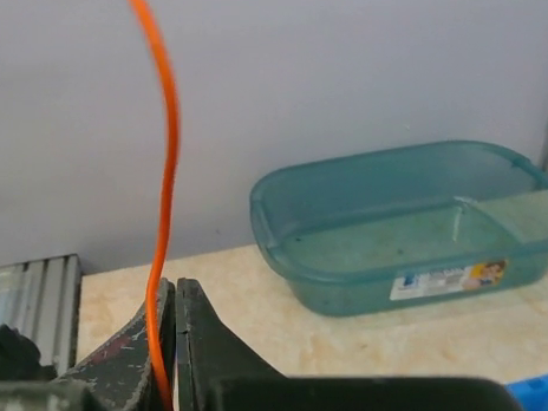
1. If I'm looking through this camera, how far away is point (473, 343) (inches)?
roughly 22.5 inches
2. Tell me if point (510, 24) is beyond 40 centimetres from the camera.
yep
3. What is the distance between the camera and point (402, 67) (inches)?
roughly 27.6 inches
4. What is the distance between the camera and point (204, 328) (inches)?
roughly 3.9 inches
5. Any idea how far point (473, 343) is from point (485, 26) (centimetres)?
roughly 40.1 centimetres
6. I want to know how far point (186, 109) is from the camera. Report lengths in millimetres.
roughly 649 millimetres
